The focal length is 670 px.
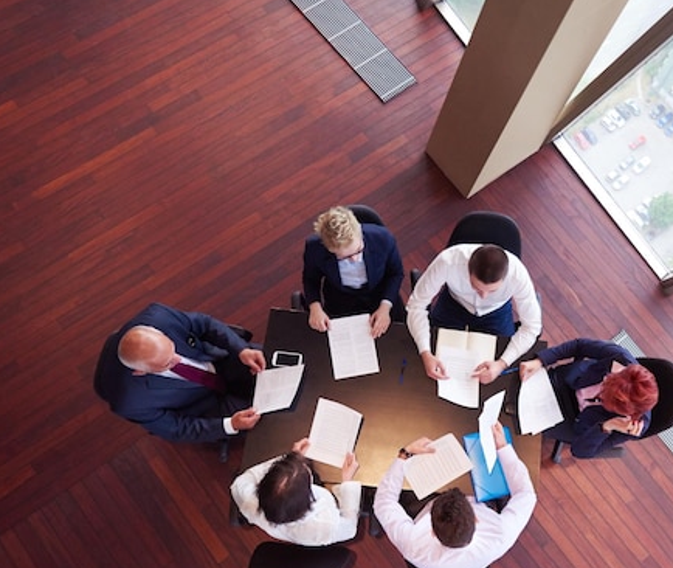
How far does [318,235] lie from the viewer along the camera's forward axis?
3.27m

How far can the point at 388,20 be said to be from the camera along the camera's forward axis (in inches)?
210

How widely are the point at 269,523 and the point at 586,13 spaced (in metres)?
2.84

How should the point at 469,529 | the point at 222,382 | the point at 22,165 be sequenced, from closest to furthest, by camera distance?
the point at 469,529, the point at 222,382, the point at 22,165

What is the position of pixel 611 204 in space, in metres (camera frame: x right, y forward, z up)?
(1.99, 4.82, 0.58)

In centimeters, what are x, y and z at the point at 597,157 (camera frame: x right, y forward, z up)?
(187, 478, 90)

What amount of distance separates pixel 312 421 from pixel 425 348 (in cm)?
63

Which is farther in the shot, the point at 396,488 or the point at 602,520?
the point at 602,520

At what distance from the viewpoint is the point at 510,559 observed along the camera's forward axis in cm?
393

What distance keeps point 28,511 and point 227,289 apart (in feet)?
5.90

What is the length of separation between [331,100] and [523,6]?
6.46ft

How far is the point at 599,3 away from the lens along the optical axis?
3.32 metres

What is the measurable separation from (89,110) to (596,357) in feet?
12.7

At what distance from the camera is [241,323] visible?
4.41 meters

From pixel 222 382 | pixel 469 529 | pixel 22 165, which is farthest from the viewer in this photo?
pixel 22 165

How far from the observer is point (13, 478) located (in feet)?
13.2

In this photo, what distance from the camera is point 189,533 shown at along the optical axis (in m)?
3.95

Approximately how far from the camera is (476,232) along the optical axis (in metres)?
3.51

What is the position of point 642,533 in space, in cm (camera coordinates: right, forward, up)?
(188, 403, -153)

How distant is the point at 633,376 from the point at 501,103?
182 centimetres

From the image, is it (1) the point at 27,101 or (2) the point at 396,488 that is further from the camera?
(1) the point at 27,101

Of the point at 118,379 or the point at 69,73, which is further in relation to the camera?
the point at 69,73

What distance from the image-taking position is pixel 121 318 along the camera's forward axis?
442 centimetres
